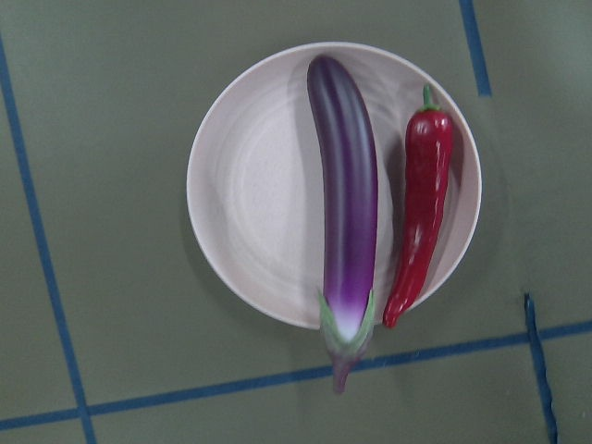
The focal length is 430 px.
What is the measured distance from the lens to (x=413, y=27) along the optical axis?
0.351 metres

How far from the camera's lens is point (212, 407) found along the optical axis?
0.390 m

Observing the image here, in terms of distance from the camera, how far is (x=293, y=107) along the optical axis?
0.356 meters

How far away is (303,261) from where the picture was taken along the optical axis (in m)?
0.362

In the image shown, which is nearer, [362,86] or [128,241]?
[362,86]

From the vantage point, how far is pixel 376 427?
37.6cm

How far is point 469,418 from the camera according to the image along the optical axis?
1.204 feet

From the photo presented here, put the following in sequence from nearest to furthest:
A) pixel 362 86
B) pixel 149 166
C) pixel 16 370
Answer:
pixel 362 86, pixel 149 166, pixel 16 370

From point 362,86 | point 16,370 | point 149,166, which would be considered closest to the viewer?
point 362,86

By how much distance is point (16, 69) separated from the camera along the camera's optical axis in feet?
1.271

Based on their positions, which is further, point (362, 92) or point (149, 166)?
point (149, 166)

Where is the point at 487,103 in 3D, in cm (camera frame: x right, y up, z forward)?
(15.5, 9.9, 34.9)

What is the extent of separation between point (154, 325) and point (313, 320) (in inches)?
5.82

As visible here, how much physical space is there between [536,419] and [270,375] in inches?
9.02

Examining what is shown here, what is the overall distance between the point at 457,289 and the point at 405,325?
0.053 m

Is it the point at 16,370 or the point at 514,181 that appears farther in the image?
the point at 16,370

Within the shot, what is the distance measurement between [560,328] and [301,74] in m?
0.299

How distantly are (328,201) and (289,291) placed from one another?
82 mm

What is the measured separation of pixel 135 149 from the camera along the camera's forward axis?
0.381m

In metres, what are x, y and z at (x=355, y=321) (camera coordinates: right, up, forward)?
(0.046, -0.075, 0.334)

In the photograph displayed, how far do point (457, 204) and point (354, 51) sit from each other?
14.6 centimetres

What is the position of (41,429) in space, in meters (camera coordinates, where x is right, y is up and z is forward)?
(-0.243, -0.195, 0.407)

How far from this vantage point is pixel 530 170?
35.0 cm
